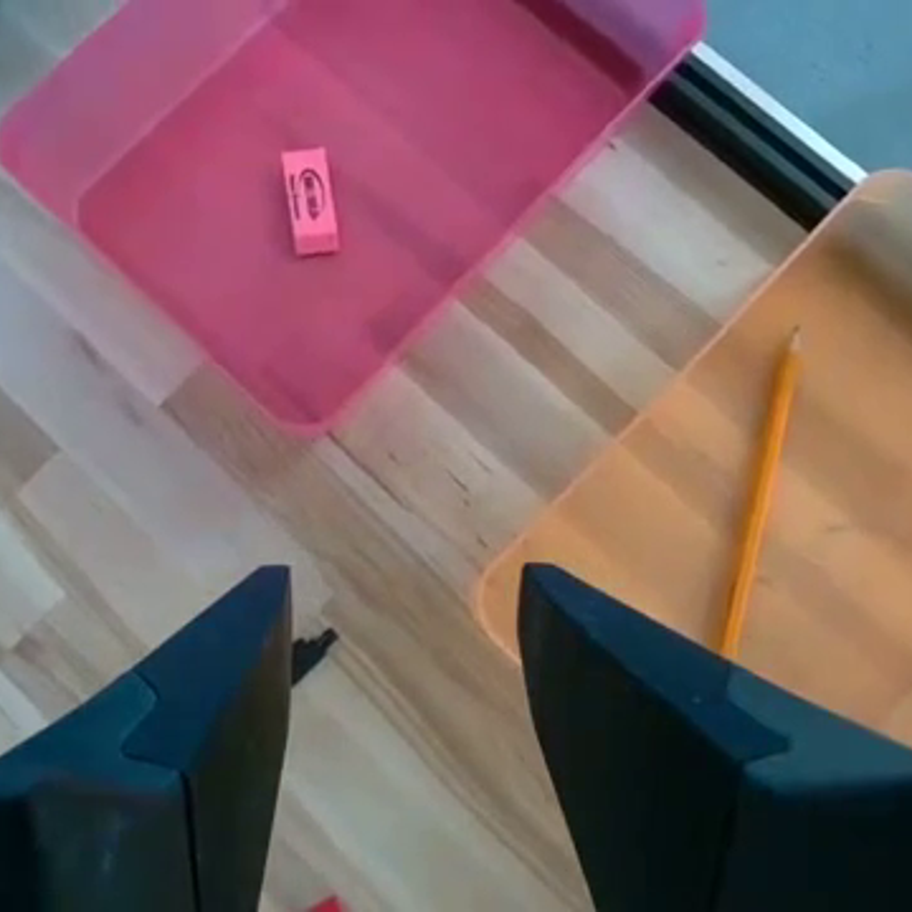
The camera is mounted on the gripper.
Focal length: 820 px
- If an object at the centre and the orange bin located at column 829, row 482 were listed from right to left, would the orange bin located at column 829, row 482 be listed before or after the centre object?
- Before
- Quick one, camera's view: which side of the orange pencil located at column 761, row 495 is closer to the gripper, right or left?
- Left
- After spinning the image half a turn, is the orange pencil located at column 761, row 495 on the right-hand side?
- No
